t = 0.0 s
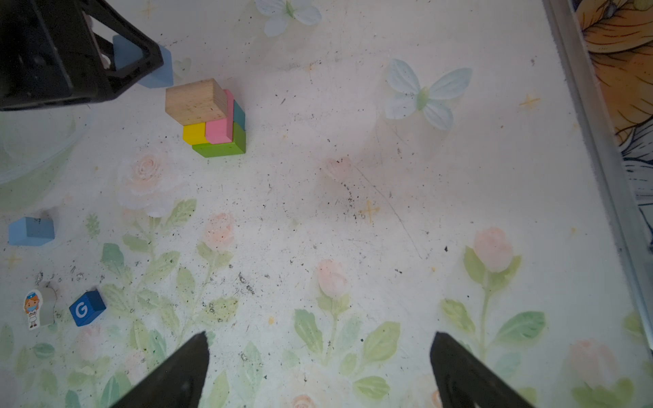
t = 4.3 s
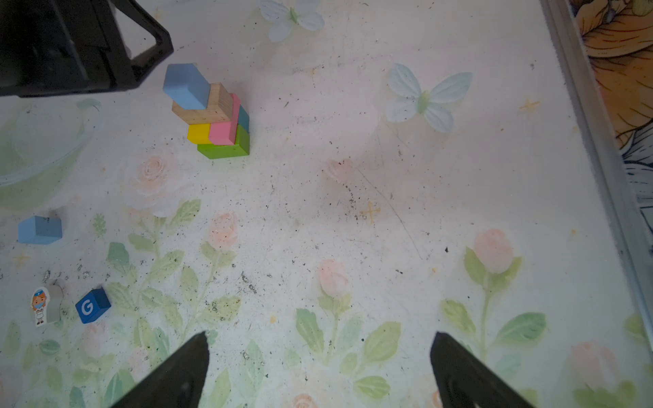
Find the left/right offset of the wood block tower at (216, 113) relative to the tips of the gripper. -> 11.9 cm to the left.
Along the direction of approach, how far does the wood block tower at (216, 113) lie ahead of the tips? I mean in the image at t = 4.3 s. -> Around 23.0 cm.
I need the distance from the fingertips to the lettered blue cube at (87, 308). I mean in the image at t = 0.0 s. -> Around 37.2 cm.
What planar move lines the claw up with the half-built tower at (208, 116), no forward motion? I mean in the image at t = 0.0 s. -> 13.0 cm to the left, then 6.3 cm up.
